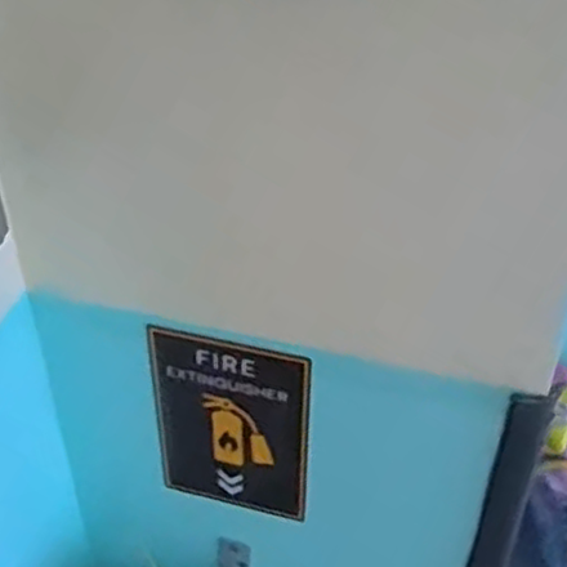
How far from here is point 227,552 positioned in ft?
2.562

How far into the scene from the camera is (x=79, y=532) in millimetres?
805

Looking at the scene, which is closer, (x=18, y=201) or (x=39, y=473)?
(x=18, y=201)

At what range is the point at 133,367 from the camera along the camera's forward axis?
723 millimetres

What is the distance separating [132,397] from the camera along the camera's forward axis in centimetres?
73.8

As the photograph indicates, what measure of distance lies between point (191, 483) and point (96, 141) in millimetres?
301

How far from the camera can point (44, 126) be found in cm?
58.8

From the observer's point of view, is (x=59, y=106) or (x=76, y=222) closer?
(x=59, y=106)

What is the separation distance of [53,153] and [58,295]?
0.393 ft

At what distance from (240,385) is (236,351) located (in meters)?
0.029

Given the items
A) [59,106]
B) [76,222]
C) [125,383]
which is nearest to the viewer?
[59,106]

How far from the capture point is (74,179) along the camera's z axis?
2.050 feet

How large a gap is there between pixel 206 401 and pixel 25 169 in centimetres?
21.6

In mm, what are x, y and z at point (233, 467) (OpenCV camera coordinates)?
(-41, 150, 696)

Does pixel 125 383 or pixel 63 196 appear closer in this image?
pixel 63 196

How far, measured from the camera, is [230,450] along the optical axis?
27.05 inches

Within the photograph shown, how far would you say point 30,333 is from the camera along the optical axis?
67.6 cm

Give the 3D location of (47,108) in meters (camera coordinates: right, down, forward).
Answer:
(-0.159, -0.117, 0.581)

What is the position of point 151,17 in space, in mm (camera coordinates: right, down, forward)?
(-88, -176, 579)

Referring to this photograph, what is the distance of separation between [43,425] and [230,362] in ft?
0.688

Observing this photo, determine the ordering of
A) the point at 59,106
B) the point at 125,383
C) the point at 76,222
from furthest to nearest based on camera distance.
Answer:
the point at 125,383
the point at 76,222
the point at 59,106

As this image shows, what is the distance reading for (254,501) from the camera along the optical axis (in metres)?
0.723

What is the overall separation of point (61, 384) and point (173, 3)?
0.321 m
